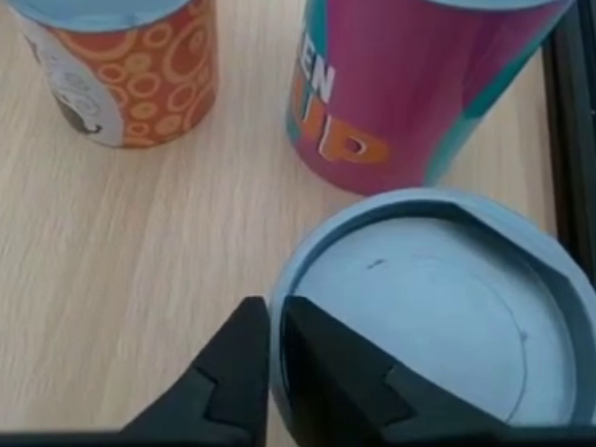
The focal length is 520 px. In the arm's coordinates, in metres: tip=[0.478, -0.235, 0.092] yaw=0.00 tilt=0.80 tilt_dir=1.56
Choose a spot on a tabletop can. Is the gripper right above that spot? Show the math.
Tabletop can: at (425, 32)
Spot straight below the gripper: (262, 372)
Error right in the image: about 0.030 m
Error up in the image: about 0.057 m
Image right, in the arm's axes = (cos(yaw), sin(yaw)) = (cos(0.00), sin(0.00)) = (1.000, 0.000)
Image up, in the arm's axes = (-sin(yaw), cos(yaw)) = (0.000, 1.000)
Move = error right * image right + error up * image up = 0.030 * (1.000, 0.000) + 0.057 * (0.000, 1.000) = (0.030, 0.057) m
New position = tip + move = (0.478, -0.235) + (0.030, 0.057) = (0.508, -0.178) m
Length of the move = sqrt(0.030^2 + 0.057^2) = 0.064 m
Lined up (within 0.02 m)? 0.064 >= 0.02, so no
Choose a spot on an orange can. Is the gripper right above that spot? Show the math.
Orange can: at (115, 10)
Spot straight below the gripper: (262, 372)
Error right in the image: about -0.044 m
Error up in the image: about 0.090 m
Image right, in the arm's axes = (cos(yaw), sin(yaw)) = (cos(0.00), sin(0.00)) = (1.000, 0.000)
Image up, in the arm's axes = (-sin(yaw), cos(yaw)) = (0.000, 1.000)
Move = error right * image right + error up * image up = -0.044 * (1.000, 0.000) + 0.090 * (0.000, 1.000) = (-0.044, 0.090) m
New position = tip + move = (0.478, -0.235) + (-0.044, 0.090) = (0.434, -0.145) m
Length of the move = sqrt((-0.044)^2 + 0.090^2) = 0.100 m
Lined up (within 0.02 m)? 0.100 >= 0.02, so no
